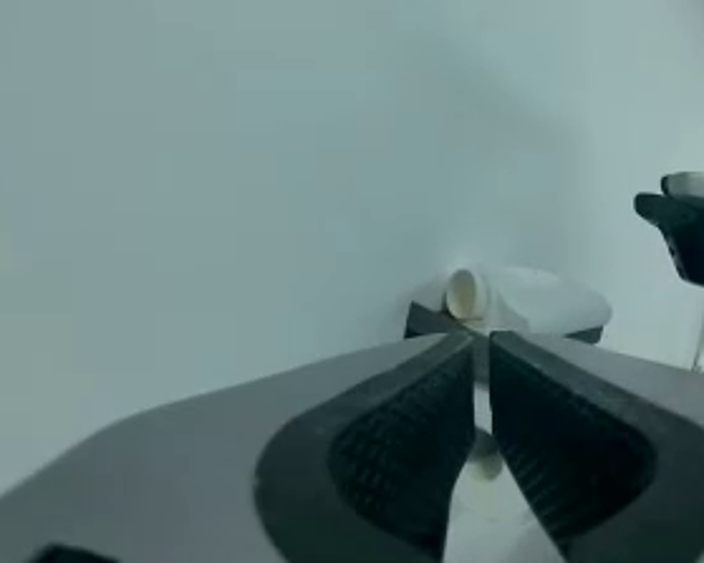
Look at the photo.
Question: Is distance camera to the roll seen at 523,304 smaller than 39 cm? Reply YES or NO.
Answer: YES

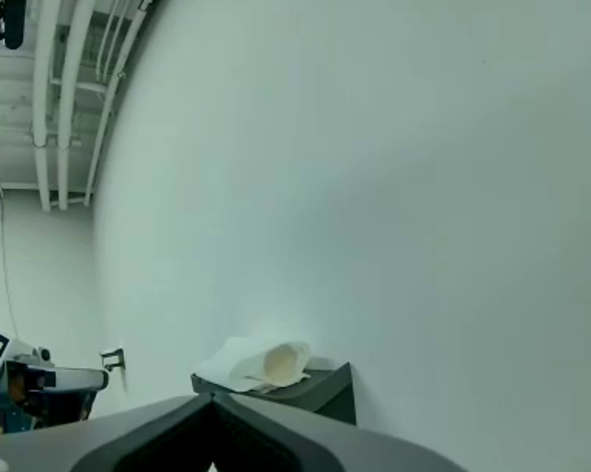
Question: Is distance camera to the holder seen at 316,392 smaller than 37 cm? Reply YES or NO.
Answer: YES

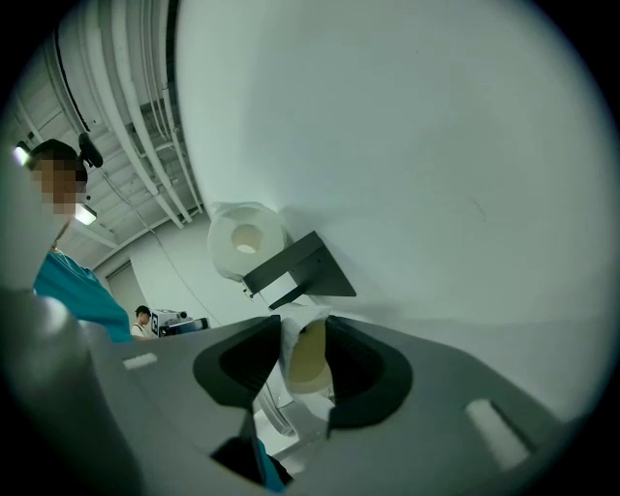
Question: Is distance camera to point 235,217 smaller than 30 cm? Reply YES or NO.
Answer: YES

